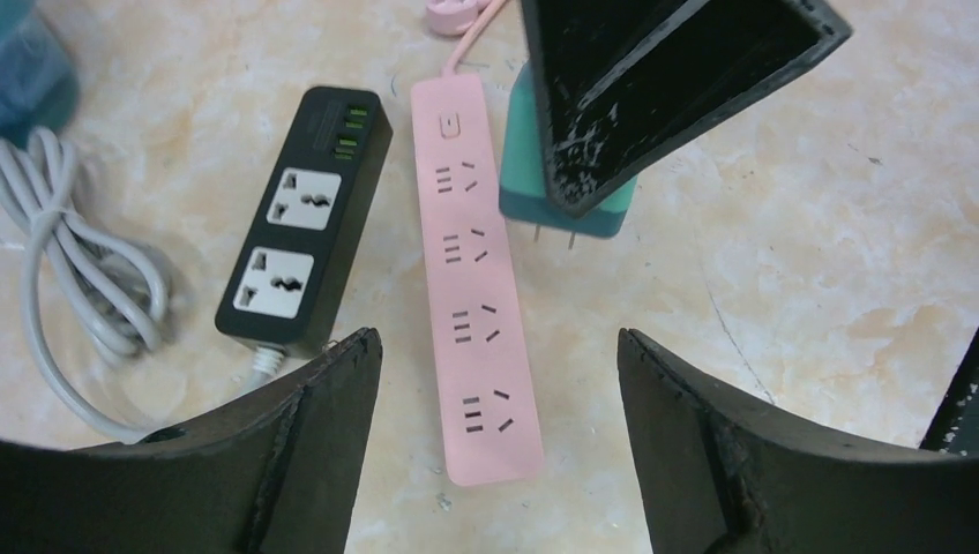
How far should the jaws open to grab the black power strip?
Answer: 2.2 inches
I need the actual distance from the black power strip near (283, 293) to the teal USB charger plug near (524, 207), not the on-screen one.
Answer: 6.0 inches
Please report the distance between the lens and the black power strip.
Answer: 9.9 inches
